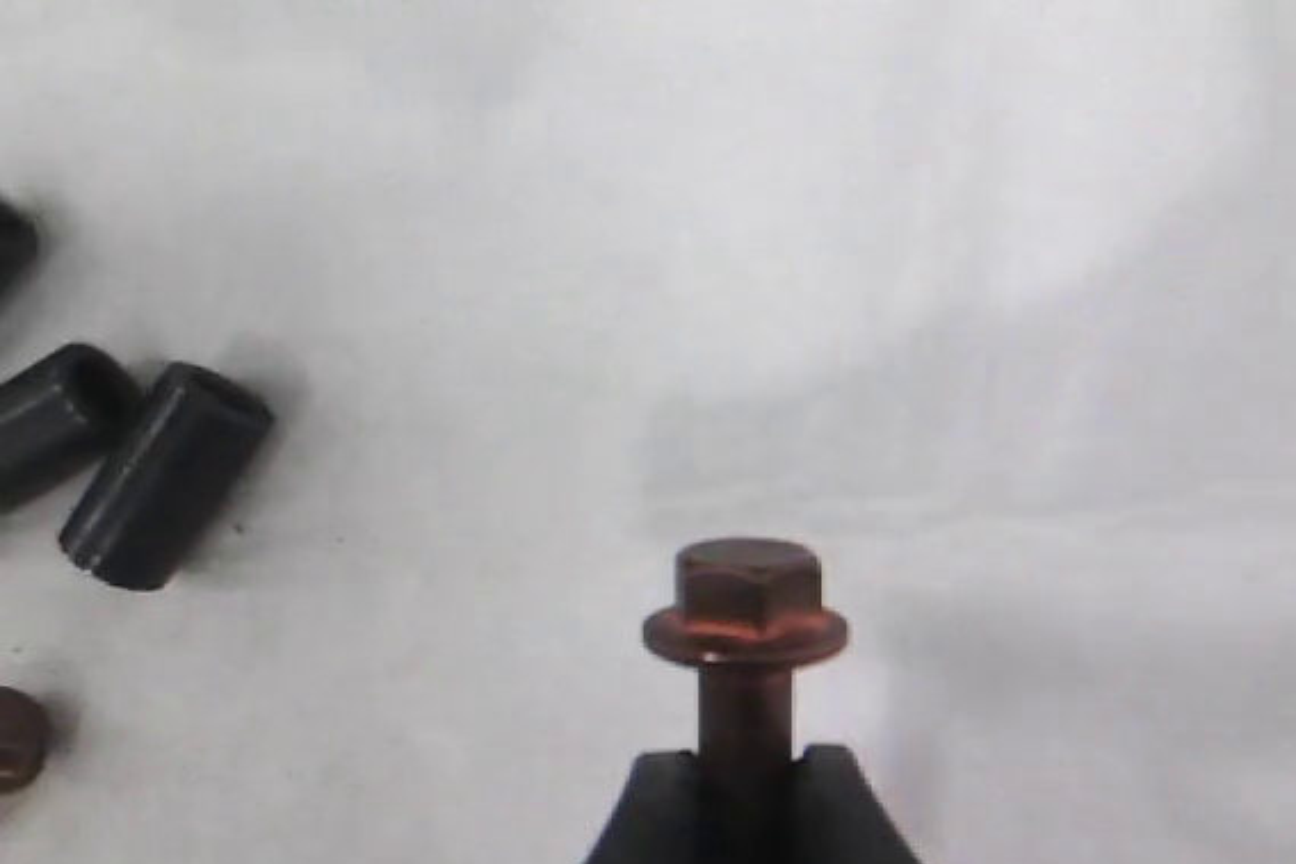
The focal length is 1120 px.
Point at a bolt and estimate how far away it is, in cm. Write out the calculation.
Pixel: (23, 716)
Endpoints: (26, 696), (26, 785)
Apparent size = 785 - 696 = 89 px
True size: about 1.6 cm
Depth = focal length * true size / apparent size = 1120 * 1.6 / 89 = 20.1 cm
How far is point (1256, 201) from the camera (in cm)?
16.4
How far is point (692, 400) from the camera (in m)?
0.182
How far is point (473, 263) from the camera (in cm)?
18.8
